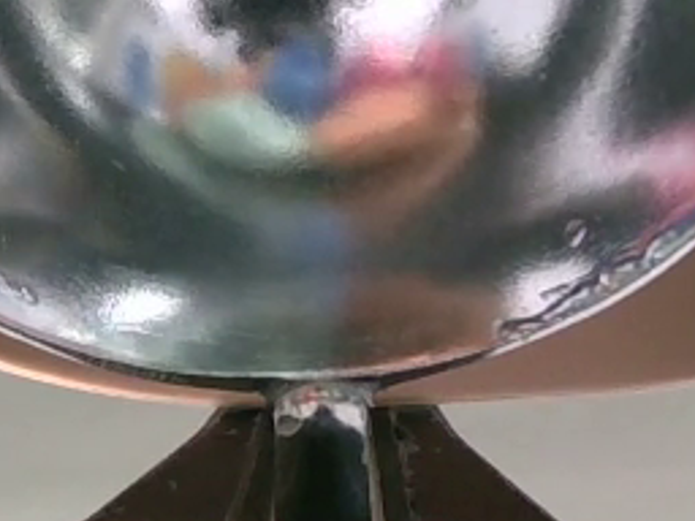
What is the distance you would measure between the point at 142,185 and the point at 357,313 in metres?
0.022

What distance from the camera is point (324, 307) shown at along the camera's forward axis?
90mm

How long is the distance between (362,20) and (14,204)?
3.1cm

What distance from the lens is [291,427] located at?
0.110m

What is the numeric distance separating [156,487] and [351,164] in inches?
1.42

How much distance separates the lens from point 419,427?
4.44 inches

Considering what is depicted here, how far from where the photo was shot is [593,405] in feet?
0.866

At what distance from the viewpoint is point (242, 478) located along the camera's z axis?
9.6 centimetres

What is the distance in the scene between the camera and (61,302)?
0.288ft

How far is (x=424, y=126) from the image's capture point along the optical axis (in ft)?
0.255

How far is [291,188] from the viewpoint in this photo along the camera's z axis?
0.081 m

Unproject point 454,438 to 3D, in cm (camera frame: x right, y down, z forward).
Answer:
(1.1, 1.8, 11.0)

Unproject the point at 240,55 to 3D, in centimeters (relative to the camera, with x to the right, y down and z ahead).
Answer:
(-0.7, -1.4, 7.4)

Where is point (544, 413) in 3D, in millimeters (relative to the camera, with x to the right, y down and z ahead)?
(50, 39, 271)

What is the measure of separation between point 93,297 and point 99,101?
1.9cm

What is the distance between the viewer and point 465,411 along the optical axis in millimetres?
266
